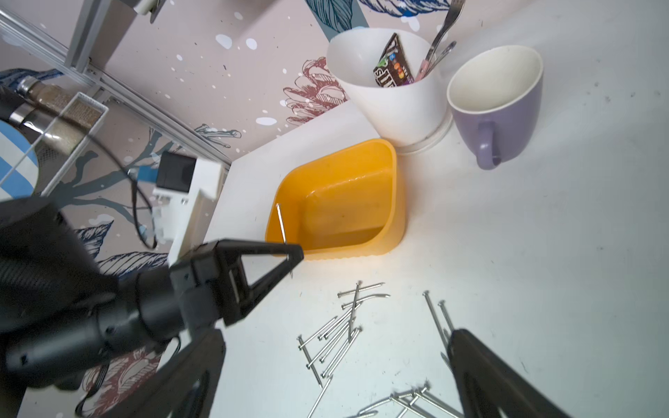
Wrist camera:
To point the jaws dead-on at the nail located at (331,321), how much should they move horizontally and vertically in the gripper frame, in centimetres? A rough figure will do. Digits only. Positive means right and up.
-1, -21

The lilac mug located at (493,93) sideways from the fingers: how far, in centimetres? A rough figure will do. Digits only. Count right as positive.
19

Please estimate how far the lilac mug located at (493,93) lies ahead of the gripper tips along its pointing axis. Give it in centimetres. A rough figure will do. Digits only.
25

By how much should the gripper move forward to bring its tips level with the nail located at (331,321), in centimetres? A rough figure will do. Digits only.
17

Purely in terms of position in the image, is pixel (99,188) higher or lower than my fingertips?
higher

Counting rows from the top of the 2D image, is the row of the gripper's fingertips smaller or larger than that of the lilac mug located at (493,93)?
larger

